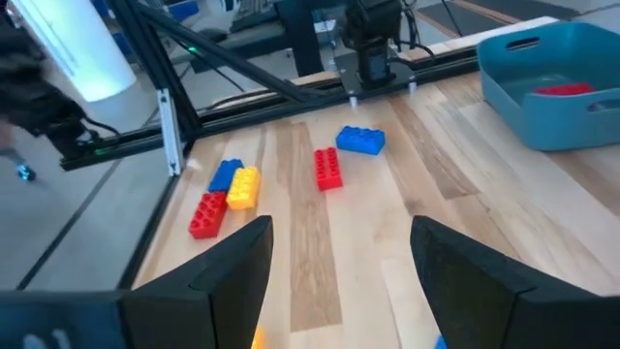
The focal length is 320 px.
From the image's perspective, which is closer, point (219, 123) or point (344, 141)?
point (344, 141)

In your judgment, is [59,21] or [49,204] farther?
[59,21]

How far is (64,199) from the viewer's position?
2218 millimetres

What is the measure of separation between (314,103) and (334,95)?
0.040 meters

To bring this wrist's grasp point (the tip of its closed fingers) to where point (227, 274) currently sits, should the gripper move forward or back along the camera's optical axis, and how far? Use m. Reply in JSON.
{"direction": "back", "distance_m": 0.044}

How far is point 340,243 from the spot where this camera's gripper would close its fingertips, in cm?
23.0

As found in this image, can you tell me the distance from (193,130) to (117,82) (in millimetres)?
3905

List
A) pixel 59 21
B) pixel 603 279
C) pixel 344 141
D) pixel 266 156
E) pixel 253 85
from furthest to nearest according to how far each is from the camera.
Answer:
pixel 59 21, pixel 253 85, pixel 266 156, pixel 344 141, pixel 603 279

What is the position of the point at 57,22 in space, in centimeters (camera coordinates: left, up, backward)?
(265.1, 157.8, -319.6)

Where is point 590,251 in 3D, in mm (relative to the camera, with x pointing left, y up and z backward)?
(-236, -65, -264)

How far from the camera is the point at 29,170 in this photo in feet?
8.666

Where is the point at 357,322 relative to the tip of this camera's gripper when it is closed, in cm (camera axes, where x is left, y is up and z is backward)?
(-2.7, -10.6, -15.4)

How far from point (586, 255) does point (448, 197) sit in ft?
0.413

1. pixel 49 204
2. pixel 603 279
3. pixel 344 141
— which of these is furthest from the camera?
pixel 49 204

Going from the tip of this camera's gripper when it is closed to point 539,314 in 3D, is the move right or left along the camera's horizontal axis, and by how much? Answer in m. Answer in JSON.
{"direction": "right", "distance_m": 0.028}

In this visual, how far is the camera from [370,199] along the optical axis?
373mm

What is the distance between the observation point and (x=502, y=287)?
61mm

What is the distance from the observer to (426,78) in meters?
0.562

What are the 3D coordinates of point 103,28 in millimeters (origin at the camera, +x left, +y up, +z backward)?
(2382, 1658, -3490)

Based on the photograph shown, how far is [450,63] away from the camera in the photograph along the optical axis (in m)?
0.568

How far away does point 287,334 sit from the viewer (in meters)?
0.269

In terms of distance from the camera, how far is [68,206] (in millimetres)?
2123

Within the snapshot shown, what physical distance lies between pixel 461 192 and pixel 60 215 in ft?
8.302

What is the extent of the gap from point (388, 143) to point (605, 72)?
0.922ft

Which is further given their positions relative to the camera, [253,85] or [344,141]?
[253,85]

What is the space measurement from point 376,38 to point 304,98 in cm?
15.9

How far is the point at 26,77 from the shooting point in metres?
0.528
